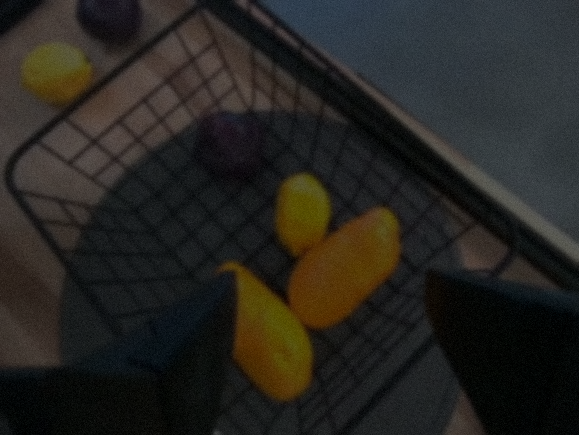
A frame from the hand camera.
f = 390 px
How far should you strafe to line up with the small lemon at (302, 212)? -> 7 millimetres left
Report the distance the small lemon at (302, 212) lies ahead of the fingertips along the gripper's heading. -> 209 millimetres
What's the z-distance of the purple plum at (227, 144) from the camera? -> 342 millimetres
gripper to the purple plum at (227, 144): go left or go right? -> left
